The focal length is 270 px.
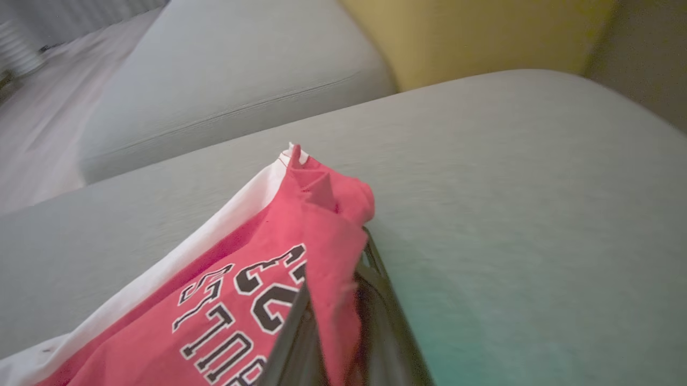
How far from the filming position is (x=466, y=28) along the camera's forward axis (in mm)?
338

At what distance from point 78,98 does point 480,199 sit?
2.369m

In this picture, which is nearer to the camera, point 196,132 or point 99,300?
point 99,300

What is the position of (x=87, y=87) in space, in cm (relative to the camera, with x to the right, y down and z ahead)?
(-169.3, -84.1, 166.6)

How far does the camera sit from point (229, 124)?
41.7cm

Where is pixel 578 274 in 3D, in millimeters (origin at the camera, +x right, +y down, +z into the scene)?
(129, 33, 142)

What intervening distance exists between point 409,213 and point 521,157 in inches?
3.94

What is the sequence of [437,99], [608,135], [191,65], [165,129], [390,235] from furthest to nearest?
1. [191,65]
2. [165,129]
3. [437,99]
4. [608,135]
5. [390,235]

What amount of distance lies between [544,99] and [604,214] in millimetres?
139

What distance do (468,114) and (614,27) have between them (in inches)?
14.31

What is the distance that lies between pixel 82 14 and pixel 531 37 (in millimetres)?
3945

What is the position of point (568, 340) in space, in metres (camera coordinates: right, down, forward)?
(0.110, 0.061, 0.125)

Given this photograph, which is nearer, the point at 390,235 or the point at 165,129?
the point at 390,235

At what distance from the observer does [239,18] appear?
57.7cm

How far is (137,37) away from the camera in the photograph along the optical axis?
2.130 meters

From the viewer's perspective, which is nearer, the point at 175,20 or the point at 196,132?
the point at 196,132

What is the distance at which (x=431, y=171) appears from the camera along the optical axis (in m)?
0.203

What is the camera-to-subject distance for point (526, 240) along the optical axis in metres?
0.158

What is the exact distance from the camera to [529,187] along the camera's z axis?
18.0 cm

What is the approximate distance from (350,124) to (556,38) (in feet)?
1.167

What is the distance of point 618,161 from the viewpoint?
18.5cm

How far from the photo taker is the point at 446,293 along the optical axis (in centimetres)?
14.7

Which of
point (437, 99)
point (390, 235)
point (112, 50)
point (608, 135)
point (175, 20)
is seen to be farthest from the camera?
point (112, 50)
